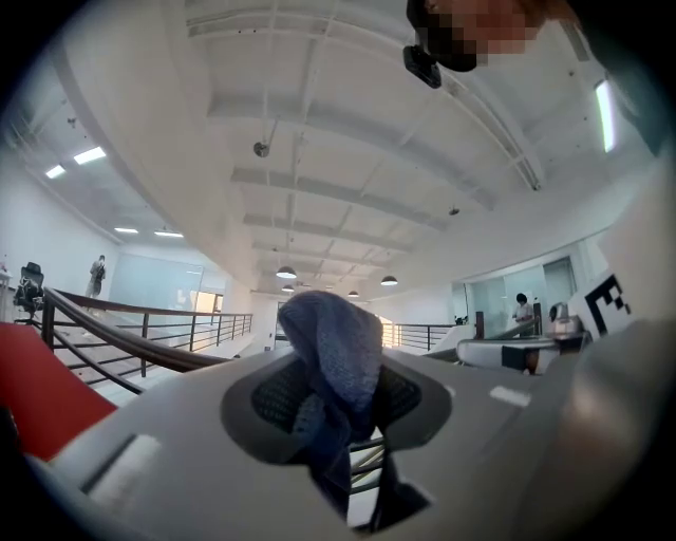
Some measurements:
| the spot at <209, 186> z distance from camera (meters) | 1.82 |
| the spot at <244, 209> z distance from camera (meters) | 3.24 |
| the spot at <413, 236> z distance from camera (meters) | 4.06 |
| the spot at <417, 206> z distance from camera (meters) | 2.96 |
